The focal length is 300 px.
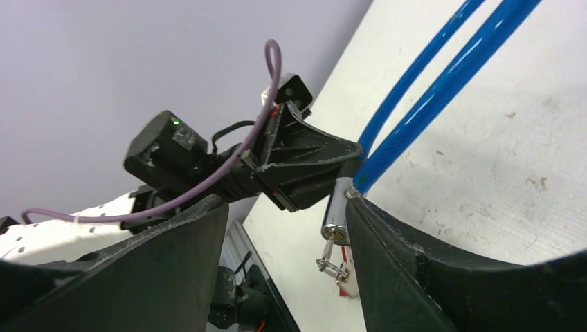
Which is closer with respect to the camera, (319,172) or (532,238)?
(319,172)

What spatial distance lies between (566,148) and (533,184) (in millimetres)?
47

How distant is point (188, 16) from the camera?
24.28 inches

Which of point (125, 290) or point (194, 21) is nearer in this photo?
point (125, 290)

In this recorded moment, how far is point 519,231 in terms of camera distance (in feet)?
1.01

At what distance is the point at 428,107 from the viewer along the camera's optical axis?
5.69 inches

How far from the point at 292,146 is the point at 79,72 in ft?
1.74

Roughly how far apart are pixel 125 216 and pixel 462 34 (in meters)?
0.54

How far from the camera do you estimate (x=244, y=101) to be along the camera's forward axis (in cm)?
72.2

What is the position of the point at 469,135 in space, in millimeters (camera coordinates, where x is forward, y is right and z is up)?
(393, 235, 40)

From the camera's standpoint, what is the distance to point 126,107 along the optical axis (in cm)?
62.3

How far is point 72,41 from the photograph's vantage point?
1.809 ft

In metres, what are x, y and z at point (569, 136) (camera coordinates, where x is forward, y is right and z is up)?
(0.307, 0.288, 0.030)

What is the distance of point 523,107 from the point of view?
35.4cm

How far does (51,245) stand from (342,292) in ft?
1.25

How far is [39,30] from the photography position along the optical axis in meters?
0.53

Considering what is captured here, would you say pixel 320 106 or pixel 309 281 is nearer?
pixel 309 281

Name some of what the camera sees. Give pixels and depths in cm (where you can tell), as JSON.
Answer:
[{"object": "steel lock barrel", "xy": [337, 208], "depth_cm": 19.4}, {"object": "small key", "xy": [328, 250]}]
